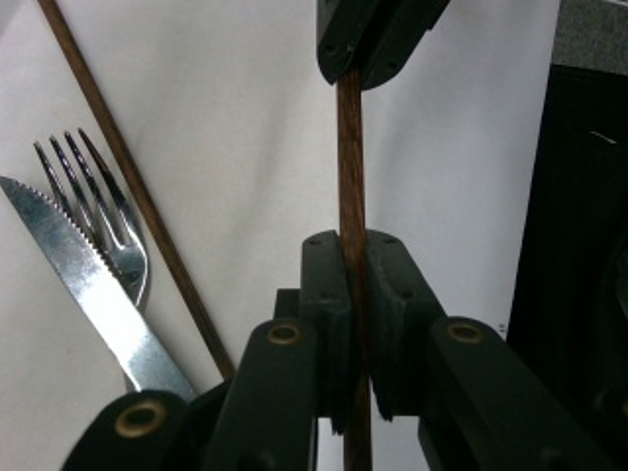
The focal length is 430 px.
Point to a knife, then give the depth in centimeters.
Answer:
[85, 281], 14.1 centimeters

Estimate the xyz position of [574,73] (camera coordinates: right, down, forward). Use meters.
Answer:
(0.199, -0.124, 0.323)

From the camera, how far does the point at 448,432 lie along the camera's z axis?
6.7 cm

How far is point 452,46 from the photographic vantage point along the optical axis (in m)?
0.180

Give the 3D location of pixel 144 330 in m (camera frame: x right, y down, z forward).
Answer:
(-0.056, 0.031, 0.139)

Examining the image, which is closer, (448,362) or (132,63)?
(448,362)

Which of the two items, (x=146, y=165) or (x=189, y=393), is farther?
(x=146, y=165)

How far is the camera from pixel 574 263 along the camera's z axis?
211mm

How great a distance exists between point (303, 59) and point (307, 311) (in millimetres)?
131

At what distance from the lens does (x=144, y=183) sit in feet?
0.522

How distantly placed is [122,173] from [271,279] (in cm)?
6.9

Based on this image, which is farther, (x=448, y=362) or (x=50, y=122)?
(x=50, y=122)

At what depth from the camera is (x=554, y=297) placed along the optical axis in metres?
0.207

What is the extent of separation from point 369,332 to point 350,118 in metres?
0.046

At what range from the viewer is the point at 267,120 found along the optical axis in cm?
16.8

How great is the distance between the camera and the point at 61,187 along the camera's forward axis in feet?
0.515

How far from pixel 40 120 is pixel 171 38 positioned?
61 mm

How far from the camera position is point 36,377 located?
0.140 meters

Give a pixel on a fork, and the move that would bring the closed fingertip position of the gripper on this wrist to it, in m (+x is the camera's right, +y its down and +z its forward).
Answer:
(101, 210), offset (-0.087, -0.016, 0.041)
